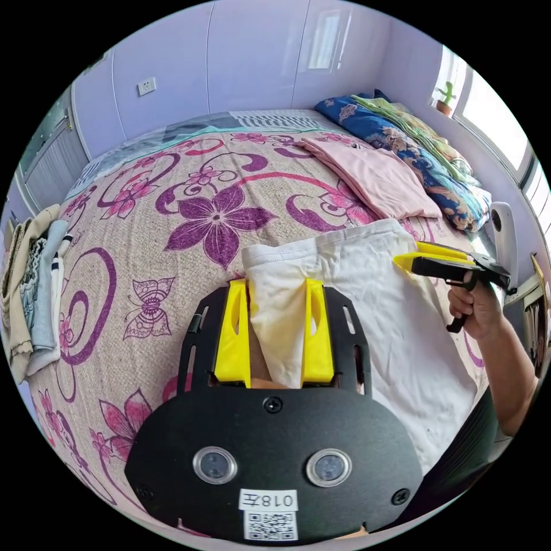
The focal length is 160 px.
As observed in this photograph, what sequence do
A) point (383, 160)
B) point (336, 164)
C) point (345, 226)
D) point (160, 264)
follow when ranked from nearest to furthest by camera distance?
point (160, 264) → point (345, 226) → point (336, 164) → point (383, 160)

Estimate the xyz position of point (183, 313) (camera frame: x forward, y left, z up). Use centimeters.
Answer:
(18.1, 11.8, -4.1)

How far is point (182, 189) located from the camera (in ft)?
0.89

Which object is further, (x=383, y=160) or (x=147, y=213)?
(x=383, y=160)

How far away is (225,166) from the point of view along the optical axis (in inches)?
12.40

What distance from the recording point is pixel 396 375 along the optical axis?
0.16 m

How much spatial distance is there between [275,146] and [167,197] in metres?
0.38

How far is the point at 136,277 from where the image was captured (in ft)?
0.62

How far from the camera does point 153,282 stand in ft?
0.63

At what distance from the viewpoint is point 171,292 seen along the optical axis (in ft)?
0.62

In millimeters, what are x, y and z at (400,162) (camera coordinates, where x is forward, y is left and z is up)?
(438, -514, 495)

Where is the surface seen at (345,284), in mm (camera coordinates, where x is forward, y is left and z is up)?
(212, -95, -4)

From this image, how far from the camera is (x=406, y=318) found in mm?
205

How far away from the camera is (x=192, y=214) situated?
24.6cm

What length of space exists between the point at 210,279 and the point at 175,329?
8.0cm

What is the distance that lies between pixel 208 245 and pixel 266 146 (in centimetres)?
41.7

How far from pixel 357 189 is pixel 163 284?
432mm

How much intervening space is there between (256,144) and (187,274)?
475 millimetres

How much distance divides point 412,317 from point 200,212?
1.322 feet

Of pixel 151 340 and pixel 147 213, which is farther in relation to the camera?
pixel 147 213

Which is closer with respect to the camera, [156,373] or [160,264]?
[156,373]

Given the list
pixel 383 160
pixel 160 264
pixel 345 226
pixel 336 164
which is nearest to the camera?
pixel 160 264

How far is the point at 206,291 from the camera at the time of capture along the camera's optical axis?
0.20 metres
